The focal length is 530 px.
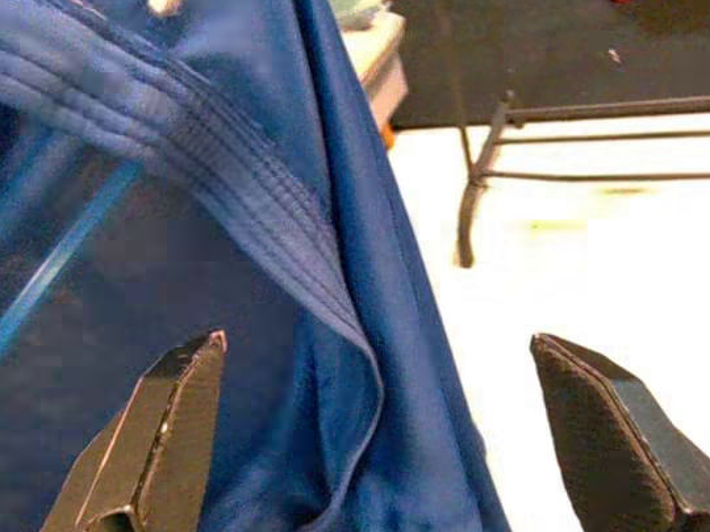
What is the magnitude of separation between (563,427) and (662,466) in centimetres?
2.6

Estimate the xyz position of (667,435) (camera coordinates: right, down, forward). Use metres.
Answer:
(0.046, 0.025, 0.079)

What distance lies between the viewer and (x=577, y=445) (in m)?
0.093

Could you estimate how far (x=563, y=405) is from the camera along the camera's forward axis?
0.100 meters

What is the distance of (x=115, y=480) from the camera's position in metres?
0.069

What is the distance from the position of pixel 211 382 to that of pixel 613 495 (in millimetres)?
70

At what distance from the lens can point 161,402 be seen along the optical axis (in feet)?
0.266

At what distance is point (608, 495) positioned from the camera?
0.273ft

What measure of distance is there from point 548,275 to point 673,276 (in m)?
0.197

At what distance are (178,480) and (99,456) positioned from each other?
0.47 inches

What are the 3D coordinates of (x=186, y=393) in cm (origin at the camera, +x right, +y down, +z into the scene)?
(-2.8, 2.1, 8.5)

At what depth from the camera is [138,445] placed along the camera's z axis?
0.242ft

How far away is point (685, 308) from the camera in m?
0.861

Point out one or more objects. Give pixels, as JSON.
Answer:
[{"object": "blue cloth", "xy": [176, 229]}]

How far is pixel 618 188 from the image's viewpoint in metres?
0.961
